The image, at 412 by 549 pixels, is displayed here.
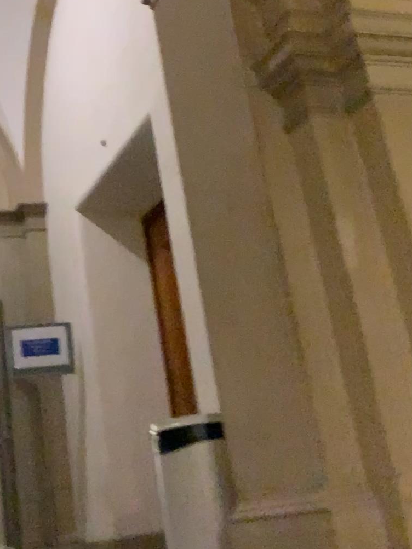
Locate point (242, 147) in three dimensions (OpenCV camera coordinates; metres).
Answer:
(0.15, -0.54, 3.70)

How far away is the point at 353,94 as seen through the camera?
3482mm

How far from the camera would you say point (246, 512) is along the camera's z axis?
146 inches

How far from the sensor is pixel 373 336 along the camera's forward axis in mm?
3290

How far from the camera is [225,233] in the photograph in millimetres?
3838

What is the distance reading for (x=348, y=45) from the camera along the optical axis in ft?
11.4

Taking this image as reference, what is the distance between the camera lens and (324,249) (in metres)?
3.44

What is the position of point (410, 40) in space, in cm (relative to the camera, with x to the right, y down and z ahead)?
(82, -94, 354)

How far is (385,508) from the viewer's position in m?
3.16

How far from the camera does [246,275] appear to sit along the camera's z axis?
12.1 ft

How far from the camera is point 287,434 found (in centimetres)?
345
